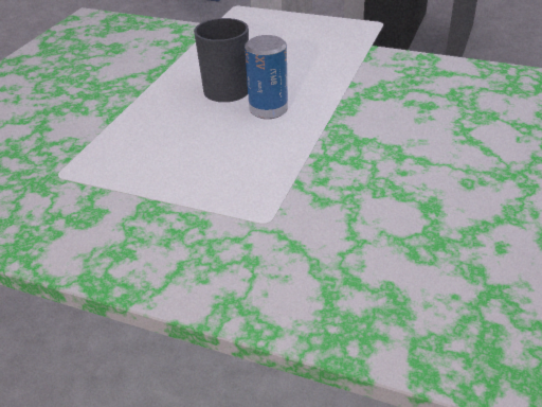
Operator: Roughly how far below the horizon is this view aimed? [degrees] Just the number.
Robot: 39
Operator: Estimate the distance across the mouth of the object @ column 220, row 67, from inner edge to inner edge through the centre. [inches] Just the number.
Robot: 3.3
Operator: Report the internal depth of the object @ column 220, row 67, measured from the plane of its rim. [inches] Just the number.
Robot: 4.4
